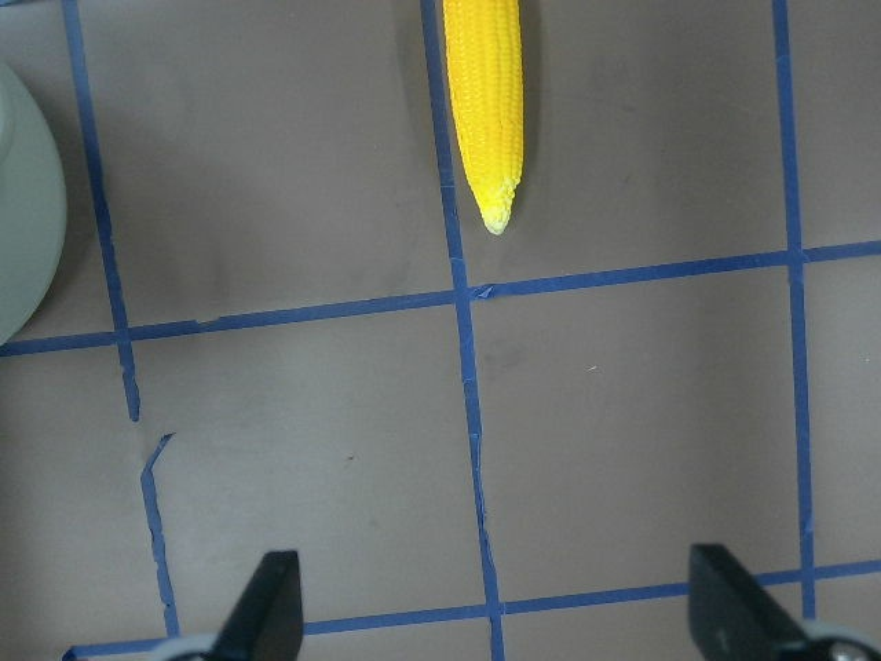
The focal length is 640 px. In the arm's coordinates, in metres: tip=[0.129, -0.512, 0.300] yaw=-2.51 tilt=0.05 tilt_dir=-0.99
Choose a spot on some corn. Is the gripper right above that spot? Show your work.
Corn: pixel (482, 28)
Spot straight below the gripper: (463, 389)
Offset right in the image ≈ 0.015 m
Offset up in the image ≈ 0.231 m
Image right, in the arm's axes = (cos(yaw), sin(yaw)) = (cos(-2.51), sin(-2.51)) = (-0.807, -0.590)
Image up, in the arm's axes = (-sin(yaw), cos(yaw)) = (0.590, -0.807)
Move = offset right × image right + offset up × image up = 0.015 × (-0.807, -0.590) + 0.231 × (0.590, -0.807) = (0.124, -0.195) m
Goal = tip + move = (0.129, -0.512) + (0.124, -0.195) = (0.253, -0.707) m
Distance to move = √(0.124² + (-0.195)²) = 0.231 m
Lined up (within 0.02 m)? 0.231 ≥ 0.02, so no
